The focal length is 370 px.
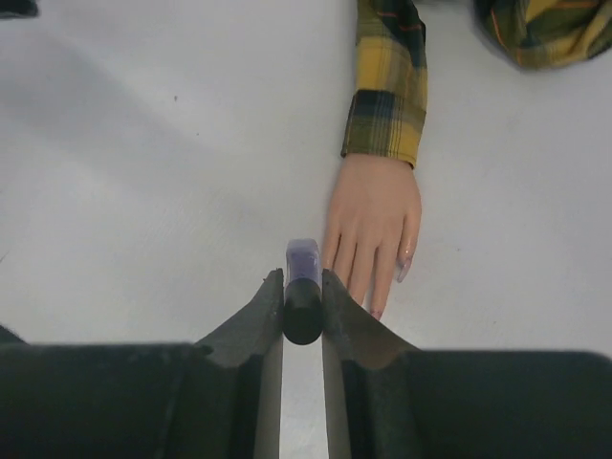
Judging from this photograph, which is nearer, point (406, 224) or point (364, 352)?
point (364, 352)

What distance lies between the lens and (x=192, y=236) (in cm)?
35.8

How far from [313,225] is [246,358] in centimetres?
29.8

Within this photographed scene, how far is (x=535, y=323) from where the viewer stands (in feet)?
1.178

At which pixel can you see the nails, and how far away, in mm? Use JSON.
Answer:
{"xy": [403, 273], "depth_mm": 347}

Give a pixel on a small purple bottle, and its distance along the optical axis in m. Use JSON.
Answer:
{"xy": [303, 255], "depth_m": 0.172}

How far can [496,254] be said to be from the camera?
0.365m

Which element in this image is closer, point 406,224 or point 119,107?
point 406,224

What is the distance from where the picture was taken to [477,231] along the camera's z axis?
0.366 metres

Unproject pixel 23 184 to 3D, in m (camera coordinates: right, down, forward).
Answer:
(-0.276, -0.049, 0.360)

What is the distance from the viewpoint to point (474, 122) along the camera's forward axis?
14.82 inches

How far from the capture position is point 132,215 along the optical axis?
1.178ft

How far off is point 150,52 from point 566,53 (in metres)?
0.405

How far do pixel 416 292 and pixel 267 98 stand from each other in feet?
0.791

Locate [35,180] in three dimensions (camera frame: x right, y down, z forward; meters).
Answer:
(-0.265, -0.053, 0.360)

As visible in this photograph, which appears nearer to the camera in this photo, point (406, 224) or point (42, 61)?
point (406, 224)

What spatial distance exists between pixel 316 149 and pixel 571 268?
277 millimetres

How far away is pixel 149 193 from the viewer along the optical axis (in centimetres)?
36.1

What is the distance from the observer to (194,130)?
0.368 m
